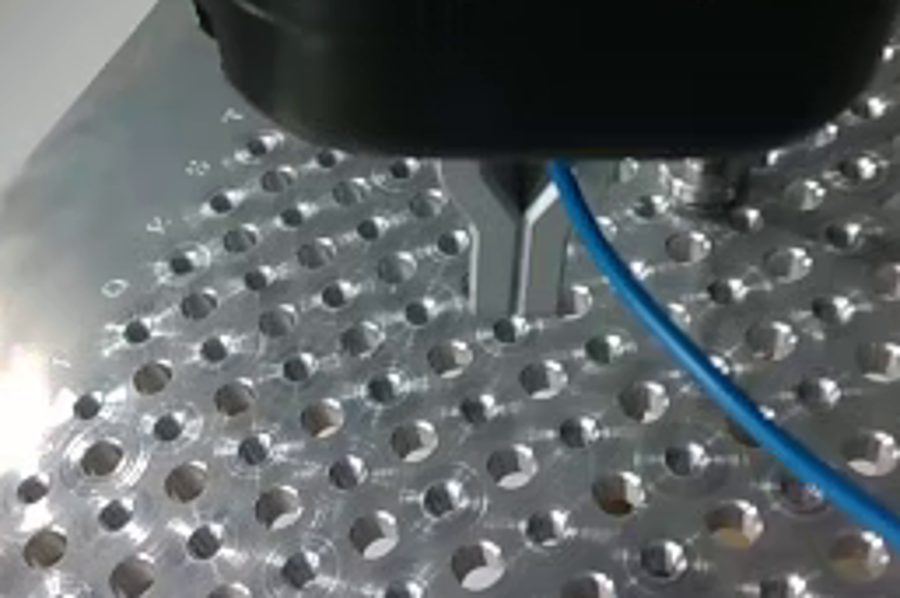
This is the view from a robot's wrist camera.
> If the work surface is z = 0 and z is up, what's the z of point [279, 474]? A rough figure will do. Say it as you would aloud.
Zero millimetres.
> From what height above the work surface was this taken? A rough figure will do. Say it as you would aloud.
One hundred seventy-seven millimetres.
